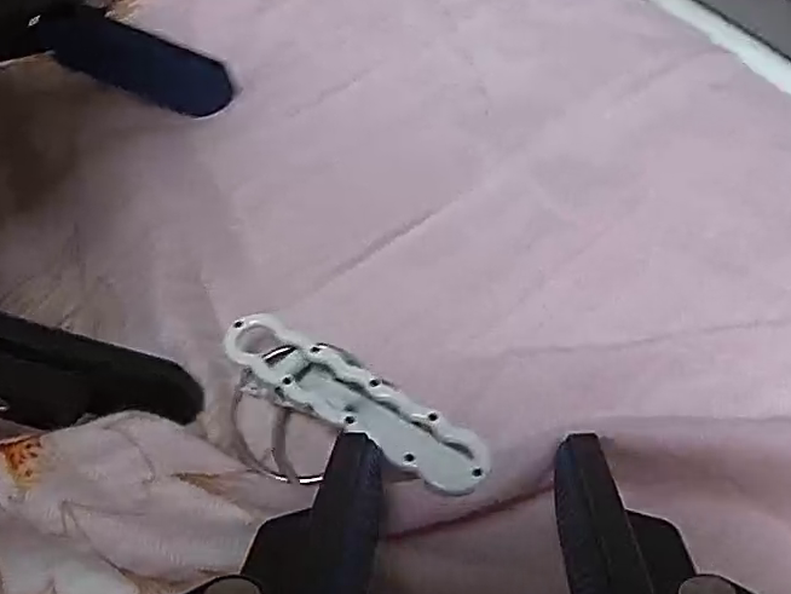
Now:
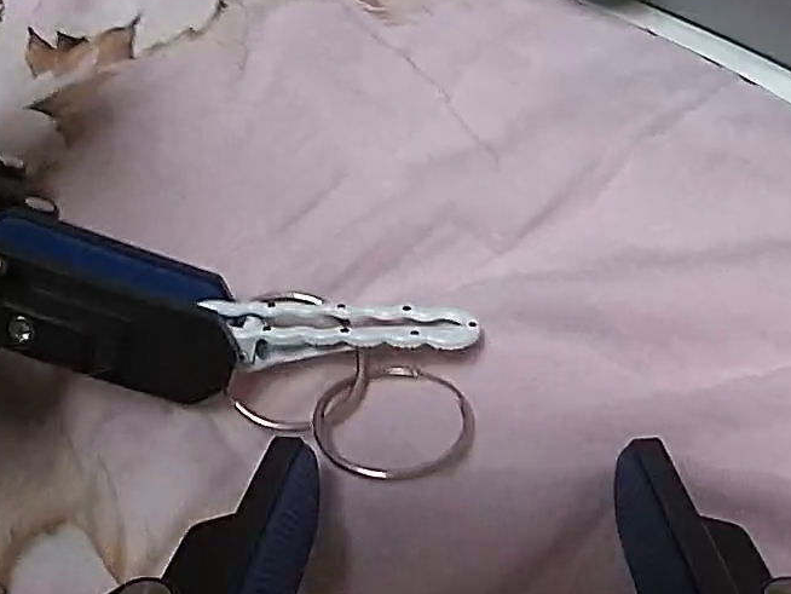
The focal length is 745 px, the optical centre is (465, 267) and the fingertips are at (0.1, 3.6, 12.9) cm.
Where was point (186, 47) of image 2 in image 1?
out of view
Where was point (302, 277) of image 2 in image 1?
[298, 159]
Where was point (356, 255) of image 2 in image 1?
[348, 149]
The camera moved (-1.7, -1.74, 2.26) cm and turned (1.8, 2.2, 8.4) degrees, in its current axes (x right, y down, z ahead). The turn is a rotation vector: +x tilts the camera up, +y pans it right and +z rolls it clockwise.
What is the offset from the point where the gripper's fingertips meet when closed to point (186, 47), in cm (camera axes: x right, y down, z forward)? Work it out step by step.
In image 1: out of view, so can't triangulate
Depth: about 22.7 cm
Right of the camera: about -9.2 cm
Down from the camera: about -7.3 cm
From the fingertips = (right, down, depth) - fingertips = (-9.2, -7.3, 22.7) - (0.1, 3.6, 12.9) = (-9.3, -10.9, 9.8) cm
Would the fingertips close on that exact spot? no
